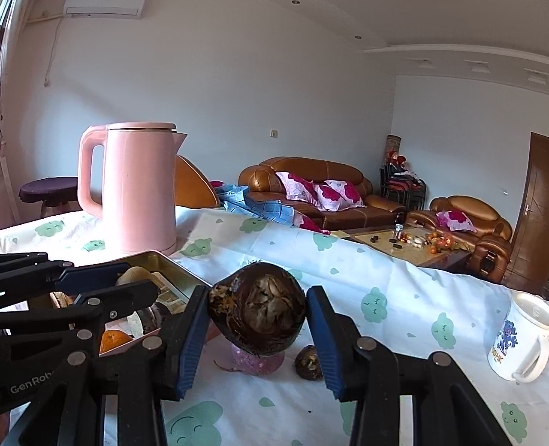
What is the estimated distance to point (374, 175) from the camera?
4.229 m

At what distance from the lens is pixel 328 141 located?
3.469 meters

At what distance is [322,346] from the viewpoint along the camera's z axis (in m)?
0.089

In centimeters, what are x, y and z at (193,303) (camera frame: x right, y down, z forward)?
(-3.2, 3.3, 9.9)

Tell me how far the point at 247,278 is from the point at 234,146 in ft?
9.157

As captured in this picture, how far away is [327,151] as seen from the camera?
11.500ft

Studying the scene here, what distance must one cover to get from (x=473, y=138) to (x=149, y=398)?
4.555 meters

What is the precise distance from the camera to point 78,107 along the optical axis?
5.543 feet

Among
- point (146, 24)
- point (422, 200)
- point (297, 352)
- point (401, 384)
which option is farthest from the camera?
point (422, 200)

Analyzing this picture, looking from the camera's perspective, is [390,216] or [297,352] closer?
[297,352]

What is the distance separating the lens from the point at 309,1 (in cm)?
228.8

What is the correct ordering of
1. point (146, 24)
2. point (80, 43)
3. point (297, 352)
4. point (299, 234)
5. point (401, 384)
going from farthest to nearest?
point (146, 24)
point (80, 43)
point (299, 234)
point (297, 352)
point (401, 384)

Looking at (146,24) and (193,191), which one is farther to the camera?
(146,24)

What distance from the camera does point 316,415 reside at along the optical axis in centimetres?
18.2

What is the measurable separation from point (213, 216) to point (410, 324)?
404 mm

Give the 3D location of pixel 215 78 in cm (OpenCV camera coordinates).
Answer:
(-58.7, -149.2, 237.6)

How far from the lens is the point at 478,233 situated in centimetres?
258.4

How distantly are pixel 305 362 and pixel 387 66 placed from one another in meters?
4.911

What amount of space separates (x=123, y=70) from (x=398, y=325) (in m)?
2.657

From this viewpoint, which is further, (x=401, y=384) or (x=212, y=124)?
(x=212, y=124)

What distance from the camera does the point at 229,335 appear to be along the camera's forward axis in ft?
0.342

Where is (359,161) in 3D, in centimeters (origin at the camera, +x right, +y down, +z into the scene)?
(133.9, -95.5, 392.2)

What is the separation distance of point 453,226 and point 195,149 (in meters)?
3.102
